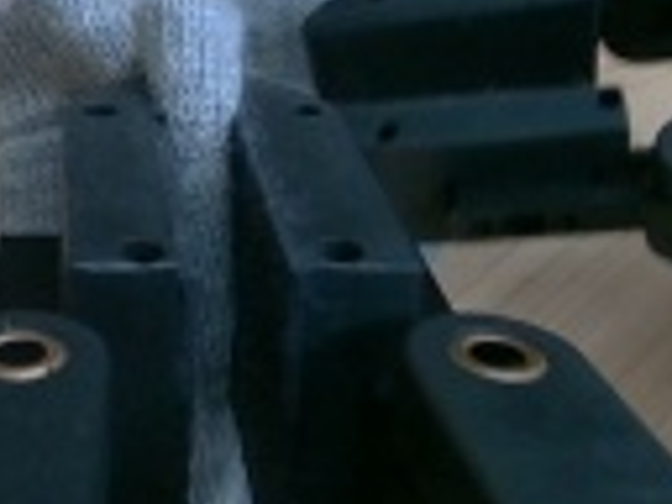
[INFO] more distant of point (x=427, y=396) / point (x=223, y=97): point (x=223, y=97)
[INFO] point-to-point distance point (x=223, y=97)–point (x=217, y=338) (inches): 0.9
[INFO] larger camera distance point (x=296, y=207) or point (x=511, y=44): point (x=511, y=44)
[INFO] depth of point (x=91, y=233) (inches): 3.1
[INFO] distance from camera to point (x=217, y=338) (inches): 3.8
[INFO] distance from camera to point (x=296, y=312) (inches): 3.1
[INFO] estimated 3D distance, point (x=296, y=312) to point (x=511, y=44) (inches): 3.9
